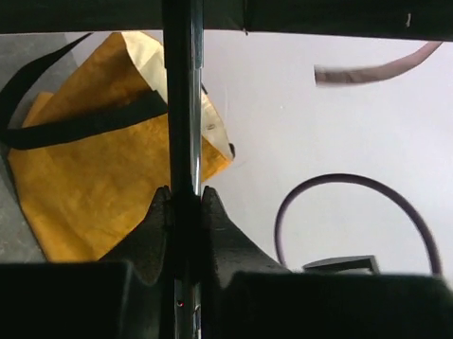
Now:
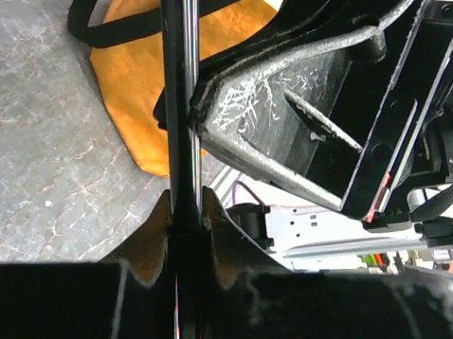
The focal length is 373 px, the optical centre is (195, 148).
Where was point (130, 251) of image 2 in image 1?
on the gripper
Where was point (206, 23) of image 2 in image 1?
[126, 133]
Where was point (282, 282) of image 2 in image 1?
on the gripper
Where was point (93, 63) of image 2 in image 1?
[11, 163]
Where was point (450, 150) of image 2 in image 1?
hidden
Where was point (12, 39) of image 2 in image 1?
out of view
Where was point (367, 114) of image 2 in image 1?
hidden
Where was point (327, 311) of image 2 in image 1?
on the gripper
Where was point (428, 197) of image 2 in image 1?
hidden
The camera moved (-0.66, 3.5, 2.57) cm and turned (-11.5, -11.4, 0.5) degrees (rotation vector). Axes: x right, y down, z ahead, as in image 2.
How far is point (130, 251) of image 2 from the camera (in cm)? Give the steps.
In image 1: it moves with the camera, so can't triangulate
Estimated depth ≈ 8.5 cm
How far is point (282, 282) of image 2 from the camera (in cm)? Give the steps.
In image 1: it moves with the camera, so can't triangulate
Estimated depth ≈ 3.3 cm
